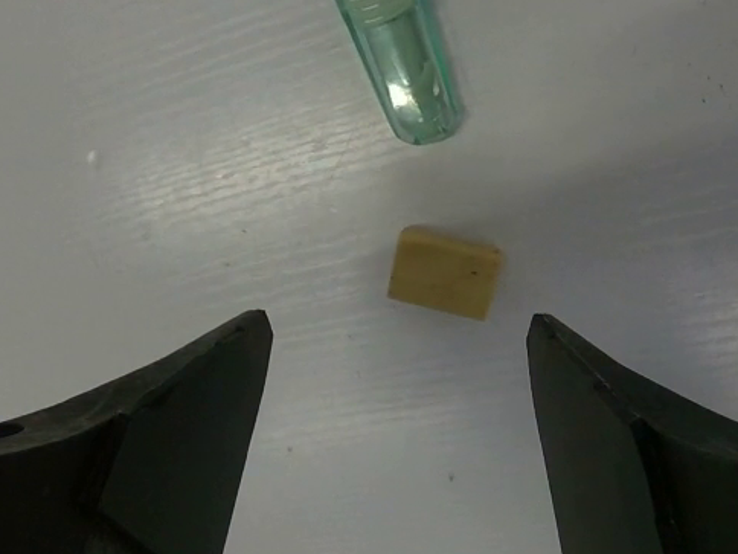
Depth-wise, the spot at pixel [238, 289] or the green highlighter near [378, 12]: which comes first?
The green highlighter near [378, 12], by the look of it.
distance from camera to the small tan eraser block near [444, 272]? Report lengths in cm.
Depth: 18.4 centimetres.
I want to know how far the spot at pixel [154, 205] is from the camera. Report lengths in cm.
Roughly 21.2 centimetres.
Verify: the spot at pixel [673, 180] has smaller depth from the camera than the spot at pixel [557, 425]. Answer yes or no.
no
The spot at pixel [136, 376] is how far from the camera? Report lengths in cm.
10.5 centimetres, roughly.
